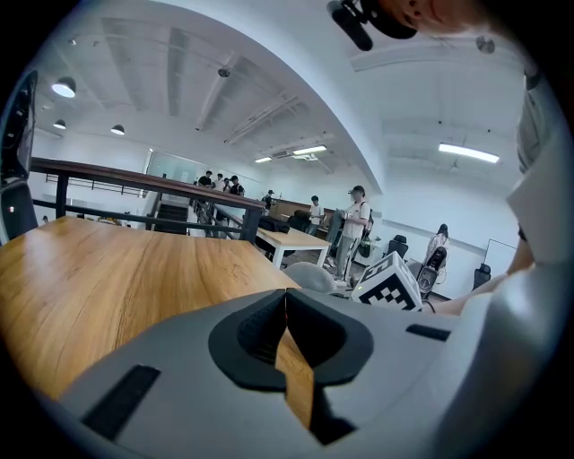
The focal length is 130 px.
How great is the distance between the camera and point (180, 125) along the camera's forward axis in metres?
3.734

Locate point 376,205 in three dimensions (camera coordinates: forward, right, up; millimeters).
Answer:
(3298, 2489, 525)

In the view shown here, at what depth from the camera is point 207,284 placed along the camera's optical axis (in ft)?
0.997

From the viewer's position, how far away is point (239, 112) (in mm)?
3239

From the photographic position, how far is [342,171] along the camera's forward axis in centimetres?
434.7

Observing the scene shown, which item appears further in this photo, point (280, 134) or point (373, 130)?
point (280, 134)

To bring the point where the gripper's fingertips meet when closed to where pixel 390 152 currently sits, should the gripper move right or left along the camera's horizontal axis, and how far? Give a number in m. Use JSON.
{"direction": "right", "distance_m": 2.850}

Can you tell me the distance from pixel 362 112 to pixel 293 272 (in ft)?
8.250

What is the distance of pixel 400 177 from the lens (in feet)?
9.612

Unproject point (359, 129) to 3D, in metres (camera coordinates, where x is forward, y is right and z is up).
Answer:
(1.590, 1.072, 1.397)

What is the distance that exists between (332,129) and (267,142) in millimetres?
4007

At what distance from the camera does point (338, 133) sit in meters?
1.486

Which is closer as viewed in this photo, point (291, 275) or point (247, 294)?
point (247, 294)

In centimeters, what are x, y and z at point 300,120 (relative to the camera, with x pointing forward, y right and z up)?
(302.1, 39.4, 274.6)

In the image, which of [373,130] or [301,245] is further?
[373,130]

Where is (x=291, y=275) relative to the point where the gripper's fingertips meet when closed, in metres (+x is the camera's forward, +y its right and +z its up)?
(0.490, 0.016, -0.183)

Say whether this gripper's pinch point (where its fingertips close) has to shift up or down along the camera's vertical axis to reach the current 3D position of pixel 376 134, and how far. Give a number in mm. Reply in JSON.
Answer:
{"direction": "up", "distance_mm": 1826}

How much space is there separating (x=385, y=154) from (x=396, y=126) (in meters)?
0.765

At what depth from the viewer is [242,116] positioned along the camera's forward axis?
341.1 cm

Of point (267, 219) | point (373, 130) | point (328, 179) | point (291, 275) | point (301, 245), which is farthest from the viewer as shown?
point (328, 179)

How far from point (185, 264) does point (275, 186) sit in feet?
18.454

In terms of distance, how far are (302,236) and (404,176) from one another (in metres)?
3.617

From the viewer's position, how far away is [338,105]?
1.180m

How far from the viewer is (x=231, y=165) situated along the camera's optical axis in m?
5.452

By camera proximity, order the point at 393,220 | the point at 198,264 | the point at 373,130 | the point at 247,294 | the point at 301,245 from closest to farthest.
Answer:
the point at 247,294
the point at 198,264
the point at 301,245
the point at 373,130
the point at 393,220

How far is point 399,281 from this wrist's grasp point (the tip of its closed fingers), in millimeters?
111

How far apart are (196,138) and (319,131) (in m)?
4.776
